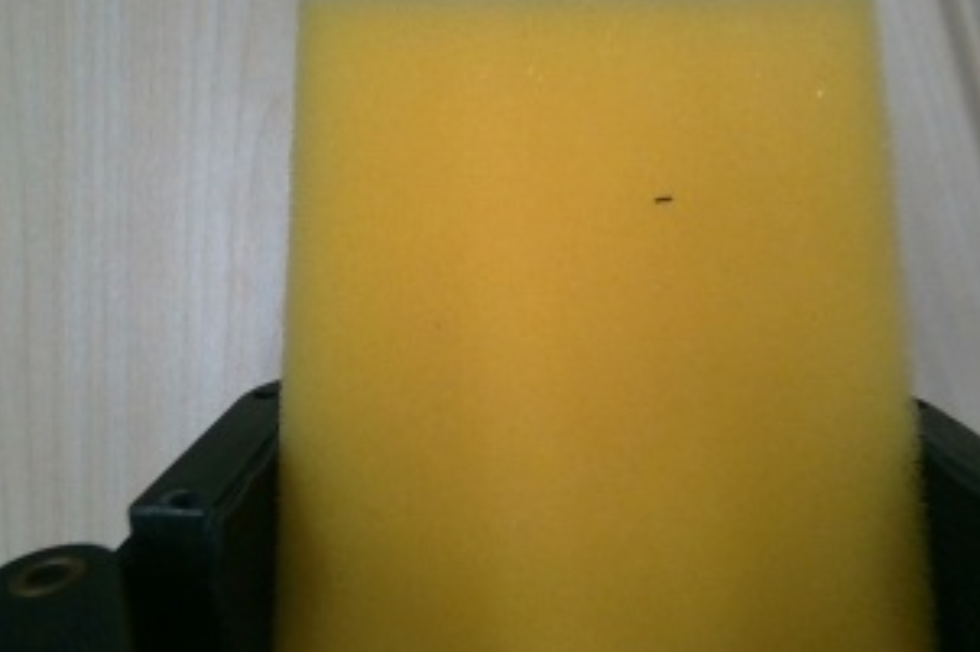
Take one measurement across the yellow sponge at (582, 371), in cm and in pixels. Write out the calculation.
Actual size ≈ 6.5 cm
Edges: (287, 371), (906, 371)
Size in the image = 906 - 287 = 619 px
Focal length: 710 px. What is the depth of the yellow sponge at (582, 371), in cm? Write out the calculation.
Depth = focal length · actual size / size in the image = 710 · 6.5 / 619 = 7.5 cm
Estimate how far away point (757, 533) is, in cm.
7.1
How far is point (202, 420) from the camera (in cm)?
14.3
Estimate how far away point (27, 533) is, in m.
0.140
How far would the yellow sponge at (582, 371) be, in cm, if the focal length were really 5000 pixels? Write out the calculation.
Depth = focal length · actual size / size in the image = 5000 · 6.5 / 619 = 52.5 cm
